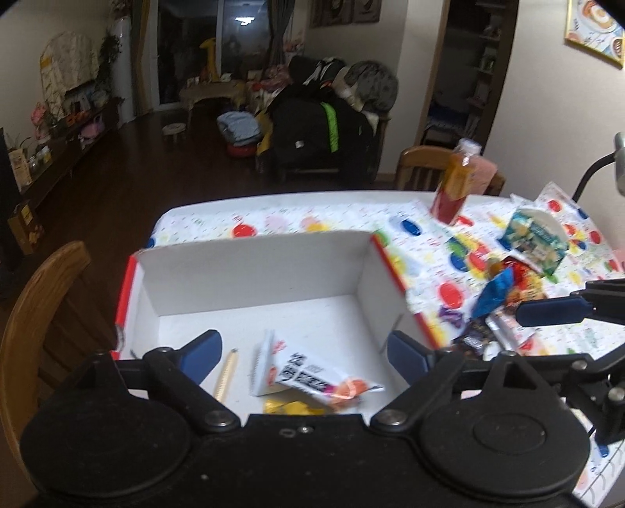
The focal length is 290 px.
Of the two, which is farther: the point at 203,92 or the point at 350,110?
the point at 203,92

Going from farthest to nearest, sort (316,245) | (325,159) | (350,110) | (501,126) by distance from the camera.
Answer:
(325,159)
(350,110)
(501,126)
(316,245)

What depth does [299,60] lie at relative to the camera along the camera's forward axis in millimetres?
3346

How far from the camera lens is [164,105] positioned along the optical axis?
12.362ft

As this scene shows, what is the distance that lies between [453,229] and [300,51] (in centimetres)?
452.2

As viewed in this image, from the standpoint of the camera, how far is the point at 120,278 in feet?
4.30

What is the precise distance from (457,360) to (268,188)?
2.07 meters

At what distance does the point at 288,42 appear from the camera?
357.0 cm

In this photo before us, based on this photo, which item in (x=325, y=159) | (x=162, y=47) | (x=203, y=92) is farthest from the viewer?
(x=162, y=47)

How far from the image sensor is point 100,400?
0.05m

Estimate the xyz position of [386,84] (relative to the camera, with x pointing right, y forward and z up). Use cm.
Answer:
(57.8, 175.8, 130.6)

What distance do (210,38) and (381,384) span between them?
4.85 m

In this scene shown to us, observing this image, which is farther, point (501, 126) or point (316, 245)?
point (501, 126)

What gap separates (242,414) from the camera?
27.0 centimetres

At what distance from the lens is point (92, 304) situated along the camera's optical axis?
19.11 inches

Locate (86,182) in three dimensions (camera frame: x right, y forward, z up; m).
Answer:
(-2.020, 2.032, 0.763)

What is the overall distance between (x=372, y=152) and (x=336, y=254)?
6.006ft

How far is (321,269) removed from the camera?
35.7cm

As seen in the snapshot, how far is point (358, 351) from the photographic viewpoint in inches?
13.37

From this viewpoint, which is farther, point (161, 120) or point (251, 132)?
point (161, 120)

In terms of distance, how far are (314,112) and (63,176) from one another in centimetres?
231.4

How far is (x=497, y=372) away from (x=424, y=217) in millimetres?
559

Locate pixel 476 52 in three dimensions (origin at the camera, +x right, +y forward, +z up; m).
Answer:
(2.032, 2.330, 2.547)
